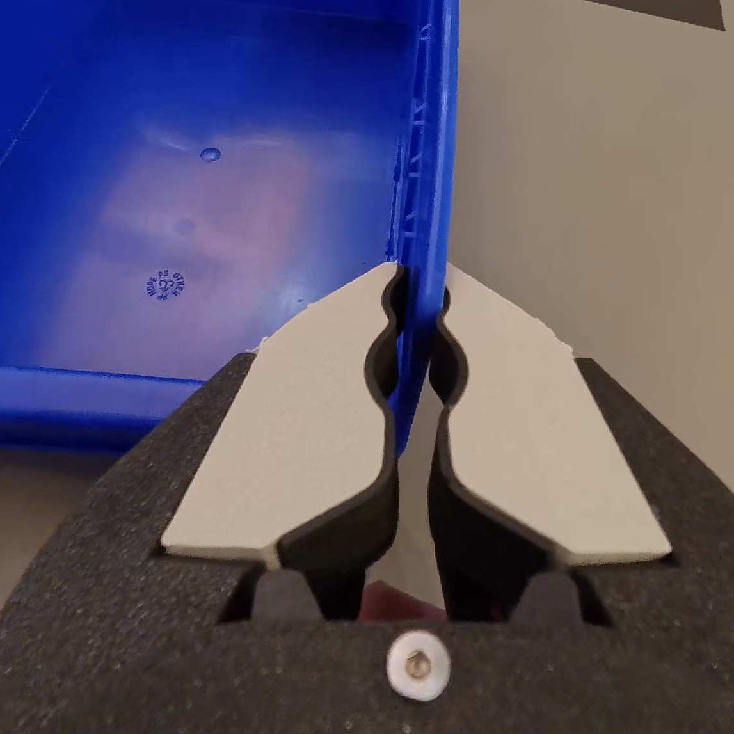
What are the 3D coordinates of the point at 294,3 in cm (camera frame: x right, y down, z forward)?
(-4.3, -22.5, 29.8)

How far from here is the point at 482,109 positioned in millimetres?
272

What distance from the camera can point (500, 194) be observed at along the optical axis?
0.247 meters

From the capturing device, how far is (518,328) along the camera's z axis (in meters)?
0.098

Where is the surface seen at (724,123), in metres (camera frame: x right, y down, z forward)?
(0.212, -0.145, 0.270)

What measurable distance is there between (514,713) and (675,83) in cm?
36.1

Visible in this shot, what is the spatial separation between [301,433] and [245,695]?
0.116ft

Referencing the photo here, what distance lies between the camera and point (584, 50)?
11.62 inches

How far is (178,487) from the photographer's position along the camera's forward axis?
0.075 metres

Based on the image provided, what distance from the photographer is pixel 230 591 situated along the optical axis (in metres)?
0.064

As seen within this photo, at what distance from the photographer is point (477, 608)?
0.173 meters

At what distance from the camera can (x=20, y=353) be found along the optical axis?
209 mm

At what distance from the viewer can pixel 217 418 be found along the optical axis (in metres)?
0.085

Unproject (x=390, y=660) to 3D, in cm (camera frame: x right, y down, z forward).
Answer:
(0.3, 2.8, 5.3)
